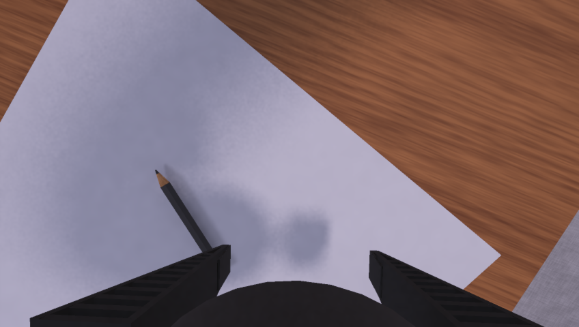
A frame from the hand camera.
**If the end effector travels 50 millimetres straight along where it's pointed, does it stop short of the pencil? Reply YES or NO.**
YES

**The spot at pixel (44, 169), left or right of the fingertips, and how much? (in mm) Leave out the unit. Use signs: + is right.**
-207

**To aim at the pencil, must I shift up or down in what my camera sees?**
up

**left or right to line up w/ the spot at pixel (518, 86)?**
right

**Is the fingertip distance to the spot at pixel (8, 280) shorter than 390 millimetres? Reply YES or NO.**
YES

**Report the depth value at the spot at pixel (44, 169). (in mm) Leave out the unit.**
238

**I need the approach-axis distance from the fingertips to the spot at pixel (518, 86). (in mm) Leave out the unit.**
49

